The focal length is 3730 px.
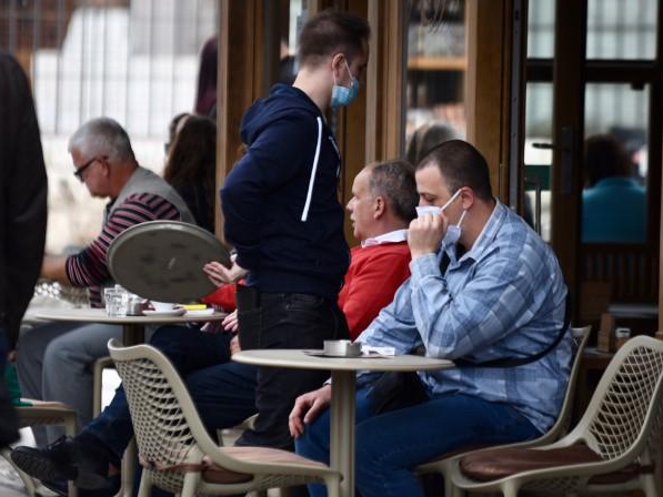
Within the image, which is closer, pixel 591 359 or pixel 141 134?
pixel 591 359

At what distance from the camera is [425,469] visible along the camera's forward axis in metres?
10.7

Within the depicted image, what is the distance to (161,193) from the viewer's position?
15.2m

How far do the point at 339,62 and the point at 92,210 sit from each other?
1403cm

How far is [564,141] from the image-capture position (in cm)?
1698

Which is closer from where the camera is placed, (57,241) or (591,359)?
(591,359)

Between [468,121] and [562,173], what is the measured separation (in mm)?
3495

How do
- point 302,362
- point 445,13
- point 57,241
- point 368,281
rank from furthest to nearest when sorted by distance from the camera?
1. point 57,241
2. point 445,13
3. point 368,281
4. point 302,362

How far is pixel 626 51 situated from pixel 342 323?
10.4 metres

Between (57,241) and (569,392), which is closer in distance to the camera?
(569,392)

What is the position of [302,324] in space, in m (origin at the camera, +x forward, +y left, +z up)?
(11.14, 0.09, -0.23)

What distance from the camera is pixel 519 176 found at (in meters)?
13.8

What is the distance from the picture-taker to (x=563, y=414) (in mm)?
11133

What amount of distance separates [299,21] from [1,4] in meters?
8.22

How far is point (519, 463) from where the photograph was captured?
10.2 m

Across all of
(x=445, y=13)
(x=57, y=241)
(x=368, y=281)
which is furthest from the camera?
(x=57, y=241)

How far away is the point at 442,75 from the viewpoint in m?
14.7

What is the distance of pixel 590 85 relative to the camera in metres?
21.4

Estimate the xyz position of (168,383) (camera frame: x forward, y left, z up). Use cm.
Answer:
(1031, 45, -37)

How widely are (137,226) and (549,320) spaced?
2.19 m

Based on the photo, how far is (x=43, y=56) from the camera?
25510 millimetres

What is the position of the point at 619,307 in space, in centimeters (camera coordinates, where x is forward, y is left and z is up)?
(1917, -148, -31)

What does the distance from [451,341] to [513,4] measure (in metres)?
3.40
